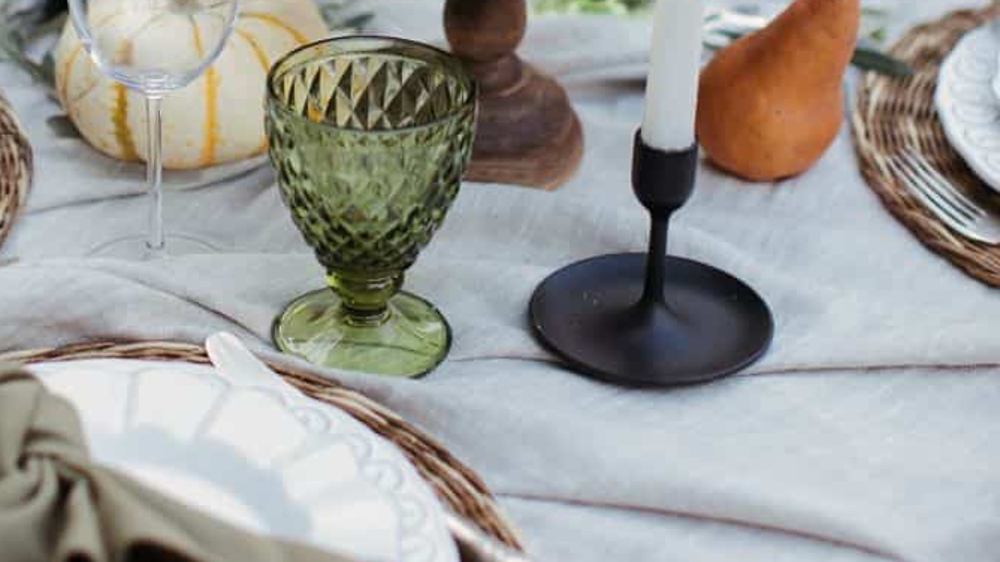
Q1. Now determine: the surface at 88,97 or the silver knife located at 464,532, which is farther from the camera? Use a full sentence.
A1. Of the surface at 88,97 and the silver knife located at 464,532, the one with the larger depth is the surface at 88,97.

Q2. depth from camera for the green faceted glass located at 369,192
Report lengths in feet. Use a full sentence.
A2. The green faceted glass located at 369,192 has a depth from the camera of 4.2 ft.

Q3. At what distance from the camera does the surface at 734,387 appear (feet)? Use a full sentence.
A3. The camera is separated from the surface at 734,387 by 4.3 ft.

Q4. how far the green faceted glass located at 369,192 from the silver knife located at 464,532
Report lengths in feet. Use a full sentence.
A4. Between the green faceted glass located at 369,192 and the silver knife located at 464,532, the distance is 0.5 ft.

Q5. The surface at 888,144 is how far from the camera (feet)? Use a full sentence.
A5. From the viewpoint of this photo, the surface at 888,144 is 4.9 ft away.

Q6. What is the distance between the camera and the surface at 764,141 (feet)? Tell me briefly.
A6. The depth at the surface at 764,141 is 4.8 ft.

